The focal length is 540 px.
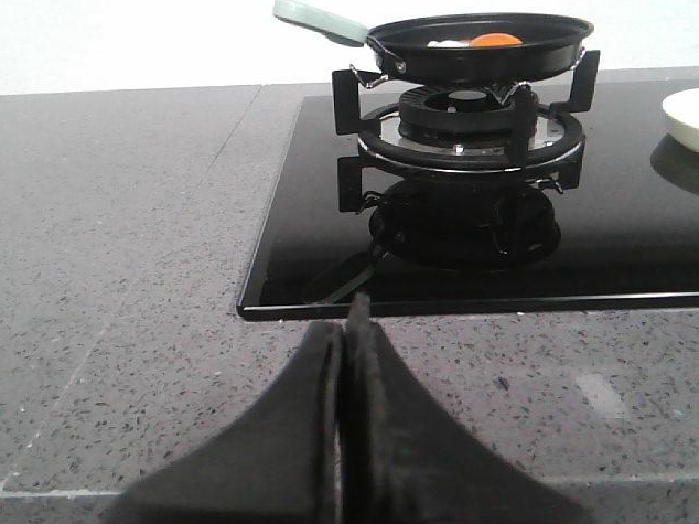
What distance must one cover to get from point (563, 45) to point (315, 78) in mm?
406

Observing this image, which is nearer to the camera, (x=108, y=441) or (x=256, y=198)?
(x=108, y=441)

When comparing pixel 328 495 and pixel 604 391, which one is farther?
pixel 604 391

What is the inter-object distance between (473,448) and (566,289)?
0.198 meters

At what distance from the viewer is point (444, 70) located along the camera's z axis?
0.347m

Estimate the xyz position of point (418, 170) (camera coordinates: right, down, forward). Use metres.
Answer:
(0.049, -0.065, 0.382)

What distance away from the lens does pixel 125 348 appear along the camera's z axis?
0.767ft

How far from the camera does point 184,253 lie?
1.005ft

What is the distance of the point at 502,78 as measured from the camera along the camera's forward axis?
34.5cm

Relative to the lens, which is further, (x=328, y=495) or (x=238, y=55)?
(x=238, y=55)

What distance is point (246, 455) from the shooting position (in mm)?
68

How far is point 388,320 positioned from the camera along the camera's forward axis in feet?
0.796

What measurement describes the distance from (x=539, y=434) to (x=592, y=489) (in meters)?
0.023

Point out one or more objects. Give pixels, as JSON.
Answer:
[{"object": "cream-white fried egg", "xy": [447, 44]}, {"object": "glossy white round plate", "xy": [685, 116]}]

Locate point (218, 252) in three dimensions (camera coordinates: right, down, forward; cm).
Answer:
(-7.4, -0.6, 30.6)

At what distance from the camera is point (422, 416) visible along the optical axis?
8.2cm

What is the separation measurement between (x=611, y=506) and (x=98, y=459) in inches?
6.35

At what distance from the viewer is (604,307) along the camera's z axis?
24.4 centimetres
